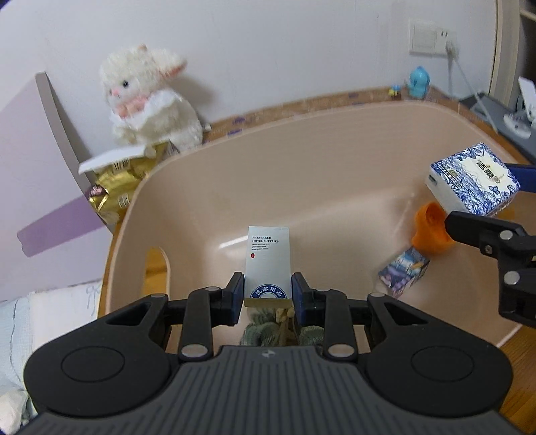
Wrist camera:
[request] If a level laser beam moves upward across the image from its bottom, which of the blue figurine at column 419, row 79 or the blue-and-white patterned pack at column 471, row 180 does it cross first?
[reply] the blue-and-white patterned pack
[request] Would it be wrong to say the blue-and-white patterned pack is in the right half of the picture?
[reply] no
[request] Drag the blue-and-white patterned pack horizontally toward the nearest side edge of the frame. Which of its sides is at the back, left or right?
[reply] left
